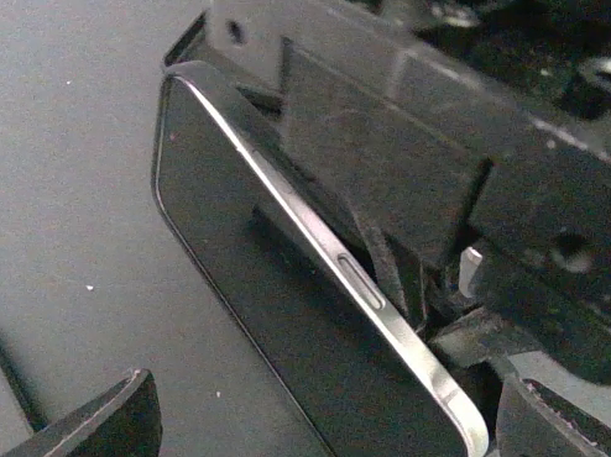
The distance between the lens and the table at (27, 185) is 10.5 inches.
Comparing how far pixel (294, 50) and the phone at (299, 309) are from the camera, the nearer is pixel (294, 50).
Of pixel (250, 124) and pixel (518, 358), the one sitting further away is pixel (518, 358).
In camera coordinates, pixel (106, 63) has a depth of 12.5 inches.
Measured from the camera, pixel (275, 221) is 5.5 inches away.
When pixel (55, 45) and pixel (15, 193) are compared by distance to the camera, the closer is pixel (15, 193).
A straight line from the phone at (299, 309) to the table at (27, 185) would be 7.7 inches long.
